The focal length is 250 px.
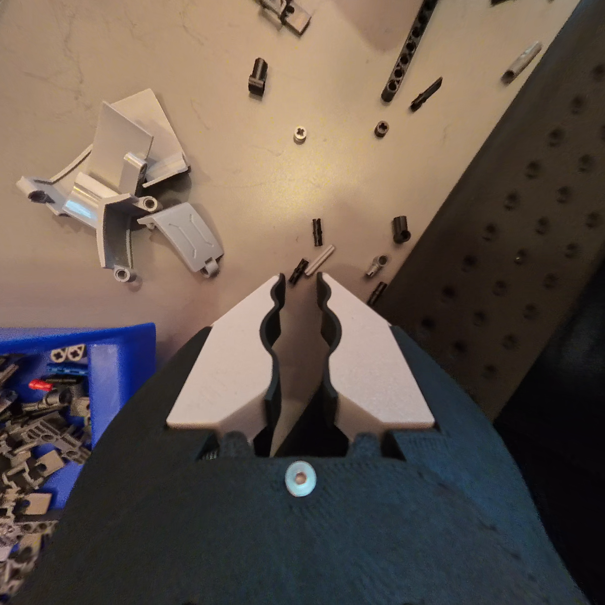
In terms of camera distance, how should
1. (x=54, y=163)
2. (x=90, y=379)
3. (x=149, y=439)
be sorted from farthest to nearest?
1. (x=54, y=163)
2. (x=90, y=379)
3. (x=149, y=439)

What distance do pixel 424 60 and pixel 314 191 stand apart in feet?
0.339

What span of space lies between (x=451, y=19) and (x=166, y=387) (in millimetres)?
246

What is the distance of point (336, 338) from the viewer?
9.3cm

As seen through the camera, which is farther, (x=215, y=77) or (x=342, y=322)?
(x=215, y=77)

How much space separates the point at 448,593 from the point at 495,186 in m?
0.177

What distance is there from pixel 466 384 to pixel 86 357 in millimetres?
223

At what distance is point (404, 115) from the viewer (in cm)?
15.5

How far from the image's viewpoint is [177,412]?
0.214 feet

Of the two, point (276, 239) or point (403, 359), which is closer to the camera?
point (403, 359)

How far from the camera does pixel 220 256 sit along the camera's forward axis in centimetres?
15.2

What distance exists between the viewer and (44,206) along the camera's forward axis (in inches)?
5.57

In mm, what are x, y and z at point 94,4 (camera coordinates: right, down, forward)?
(-112, -160, 136)

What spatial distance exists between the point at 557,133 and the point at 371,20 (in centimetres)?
12.5

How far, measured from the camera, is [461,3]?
0.500ft

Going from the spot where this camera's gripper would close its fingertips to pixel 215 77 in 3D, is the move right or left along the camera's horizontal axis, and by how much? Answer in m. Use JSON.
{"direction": "left", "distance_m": 0.050}

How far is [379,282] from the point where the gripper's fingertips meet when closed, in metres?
0.049

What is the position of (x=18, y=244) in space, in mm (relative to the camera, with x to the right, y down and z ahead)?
(-159, -33, 142)

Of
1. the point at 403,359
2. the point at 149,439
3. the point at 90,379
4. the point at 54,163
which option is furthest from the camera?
the point at 54,163

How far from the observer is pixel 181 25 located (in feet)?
0.462

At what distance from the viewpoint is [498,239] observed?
14.5cm

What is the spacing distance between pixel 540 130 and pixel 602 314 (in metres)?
0.110

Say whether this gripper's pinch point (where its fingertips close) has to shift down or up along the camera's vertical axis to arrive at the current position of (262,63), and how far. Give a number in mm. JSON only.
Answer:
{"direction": "up", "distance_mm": 115}

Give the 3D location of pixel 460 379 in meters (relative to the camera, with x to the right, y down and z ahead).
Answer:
(0.093, 0.045, 0.149)

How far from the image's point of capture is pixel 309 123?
5.93 inches

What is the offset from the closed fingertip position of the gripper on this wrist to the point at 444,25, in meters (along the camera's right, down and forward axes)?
(0.085, -0.151, 0.001)

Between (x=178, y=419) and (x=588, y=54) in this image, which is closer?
(x=178, y=419)
